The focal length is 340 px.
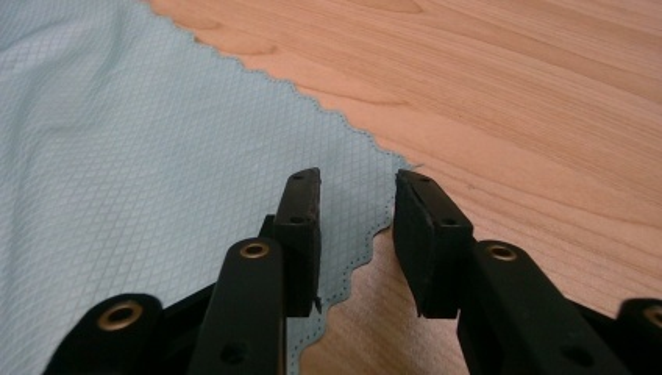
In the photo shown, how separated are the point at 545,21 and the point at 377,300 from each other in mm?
163

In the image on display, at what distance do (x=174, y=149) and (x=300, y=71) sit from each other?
0.062m

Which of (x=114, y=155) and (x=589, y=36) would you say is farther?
(x=589, y=36)

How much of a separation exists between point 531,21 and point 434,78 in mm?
69

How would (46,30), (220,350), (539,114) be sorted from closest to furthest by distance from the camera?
(220,350), (539,114), (46,30)

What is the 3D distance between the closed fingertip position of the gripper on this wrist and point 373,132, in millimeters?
36

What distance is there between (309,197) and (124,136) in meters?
0.091

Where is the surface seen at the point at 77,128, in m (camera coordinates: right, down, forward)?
(-0.099, -0.023, 0.132)

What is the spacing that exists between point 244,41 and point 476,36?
110 millimetres

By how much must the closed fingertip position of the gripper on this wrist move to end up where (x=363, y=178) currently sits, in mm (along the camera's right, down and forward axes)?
(3, -10, 9)

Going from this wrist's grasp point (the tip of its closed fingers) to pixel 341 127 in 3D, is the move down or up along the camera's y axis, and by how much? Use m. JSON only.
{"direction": "up", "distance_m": 0.030}

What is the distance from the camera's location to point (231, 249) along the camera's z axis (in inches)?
2.71

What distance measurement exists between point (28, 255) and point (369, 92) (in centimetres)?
13.2

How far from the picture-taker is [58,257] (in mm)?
106

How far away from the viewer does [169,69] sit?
0.149 meters

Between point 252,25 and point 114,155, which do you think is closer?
point 114,155

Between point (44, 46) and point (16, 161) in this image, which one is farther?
point (44, 46)

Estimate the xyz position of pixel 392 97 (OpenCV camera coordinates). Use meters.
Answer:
(0.026, -0.037, 0.141)

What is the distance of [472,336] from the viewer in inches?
2.62

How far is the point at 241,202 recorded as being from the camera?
4.61 inches

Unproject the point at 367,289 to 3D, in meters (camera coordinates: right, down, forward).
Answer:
(0.011, 0.031, 0.103)

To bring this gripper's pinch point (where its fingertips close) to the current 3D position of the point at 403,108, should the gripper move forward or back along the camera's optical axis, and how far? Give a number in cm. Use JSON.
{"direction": "forward", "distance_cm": 2.6}

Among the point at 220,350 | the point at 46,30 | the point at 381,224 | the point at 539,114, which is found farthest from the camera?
the point at 46,30

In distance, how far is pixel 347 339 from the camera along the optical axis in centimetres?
9.6

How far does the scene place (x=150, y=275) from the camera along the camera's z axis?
10.4 cm

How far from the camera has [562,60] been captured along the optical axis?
6.04 inches

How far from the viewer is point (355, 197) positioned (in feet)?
0.388
